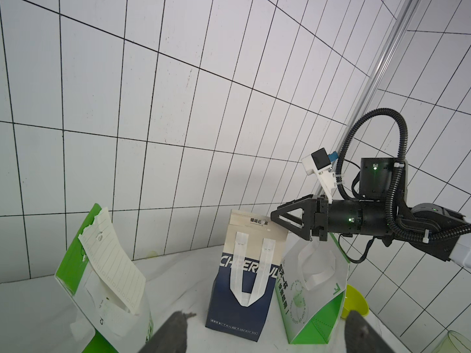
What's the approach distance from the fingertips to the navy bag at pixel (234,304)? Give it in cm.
That'd be 24.3 cm.
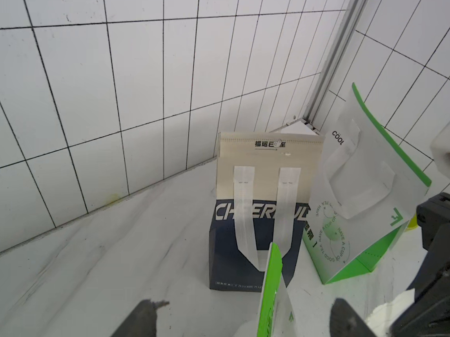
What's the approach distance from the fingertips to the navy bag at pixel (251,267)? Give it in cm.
That'd be 20.5 cm.
